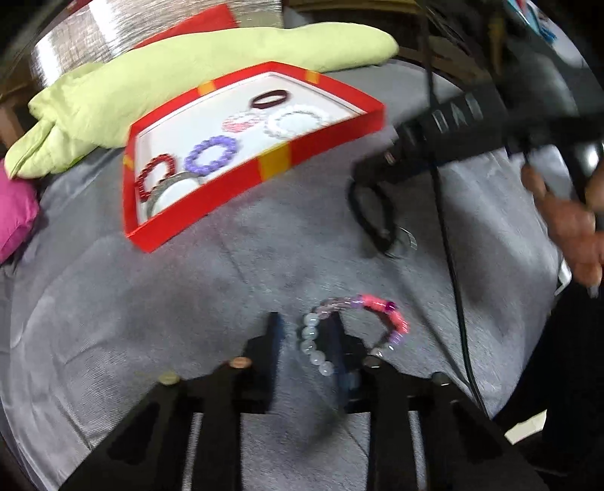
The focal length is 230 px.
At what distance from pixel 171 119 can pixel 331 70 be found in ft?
1.036

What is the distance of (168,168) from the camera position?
0.204 metres

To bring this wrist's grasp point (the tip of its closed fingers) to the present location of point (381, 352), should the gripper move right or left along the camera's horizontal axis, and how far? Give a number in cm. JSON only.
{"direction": "right", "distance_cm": 4.4}

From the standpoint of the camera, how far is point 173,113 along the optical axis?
0.918ft

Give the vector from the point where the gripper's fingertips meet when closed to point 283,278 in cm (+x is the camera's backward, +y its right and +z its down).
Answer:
(-1.0, -1.1, -2.3)

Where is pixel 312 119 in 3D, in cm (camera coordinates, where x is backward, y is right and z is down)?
(-21.8, 1.2, -15.1)

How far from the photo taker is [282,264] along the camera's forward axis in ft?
0.475

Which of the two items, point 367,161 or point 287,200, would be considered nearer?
point 367,161

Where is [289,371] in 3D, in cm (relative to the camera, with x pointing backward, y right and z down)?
(-11.5, -0.6, 6.1)

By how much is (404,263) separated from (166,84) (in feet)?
1.346

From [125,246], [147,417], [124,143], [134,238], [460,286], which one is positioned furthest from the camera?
[124,143]

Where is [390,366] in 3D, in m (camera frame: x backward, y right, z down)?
(-0.073, 0.032, 0.039)

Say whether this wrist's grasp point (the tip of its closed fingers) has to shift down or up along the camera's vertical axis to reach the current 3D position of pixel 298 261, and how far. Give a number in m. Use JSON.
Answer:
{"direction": "up", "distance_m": 0.033}

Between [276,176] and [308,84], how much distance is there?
200 millimetres

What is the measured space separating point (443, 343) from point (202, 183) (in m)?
0.224

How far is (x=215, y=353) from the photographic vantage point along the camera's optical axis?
0.121 metres

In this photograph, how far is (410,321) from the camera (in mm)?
121

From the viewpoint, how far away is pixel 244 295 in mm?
137

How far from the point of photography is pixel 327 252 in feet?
0.480

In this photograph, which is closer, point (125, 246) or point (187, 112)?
point (125, 246)

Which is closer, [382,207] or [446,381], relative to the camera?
[446,381]

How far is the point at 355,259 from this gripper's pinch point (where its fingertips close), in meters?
0.050

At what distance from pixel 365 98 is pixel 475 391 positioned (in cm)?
27.6

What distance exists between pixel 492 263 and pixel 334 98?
0.253 meters

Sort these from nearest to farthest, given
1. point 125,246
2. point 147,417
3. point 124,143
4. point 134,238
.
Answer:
point 147,417 < point 134,238 < point 125,246 < point 124,143

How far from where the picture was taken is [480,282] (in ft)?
0.416

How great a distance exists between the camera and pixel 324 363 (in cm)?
11.5
